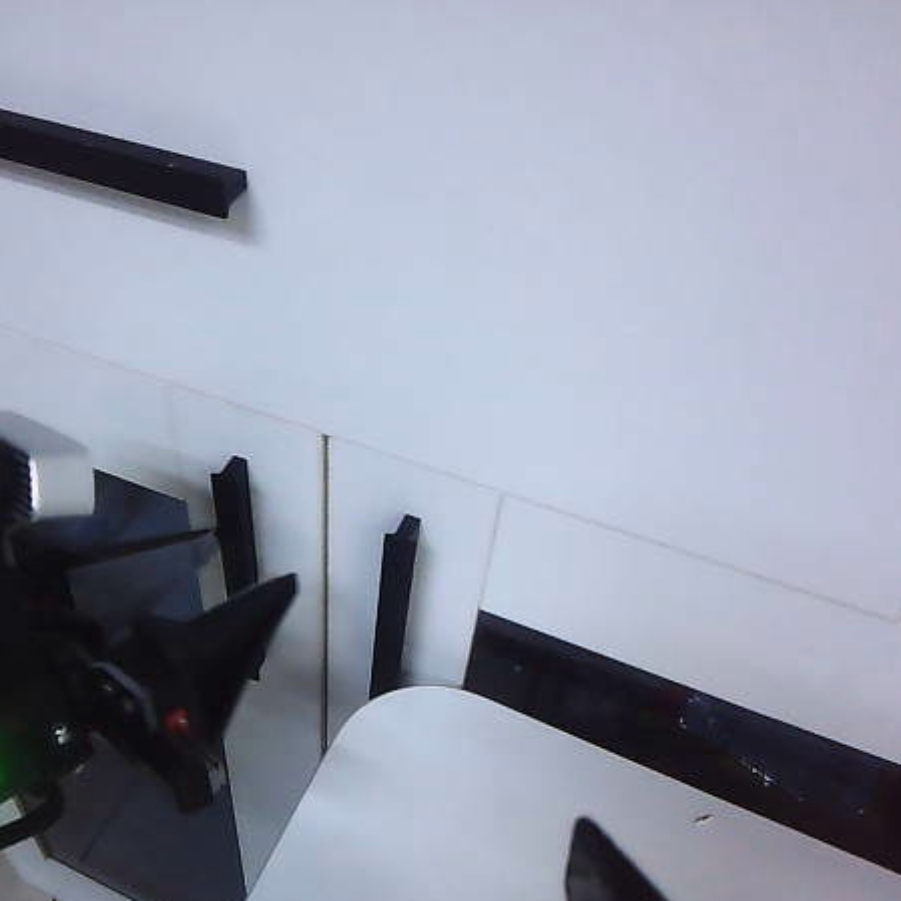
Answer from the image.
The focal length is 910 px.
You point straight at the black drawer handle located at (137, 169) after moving 5.3 centimeters to the left and 1.7 centimeters up.
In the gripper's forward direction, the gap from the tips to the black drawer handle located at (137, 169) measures 22.1 centimeters.
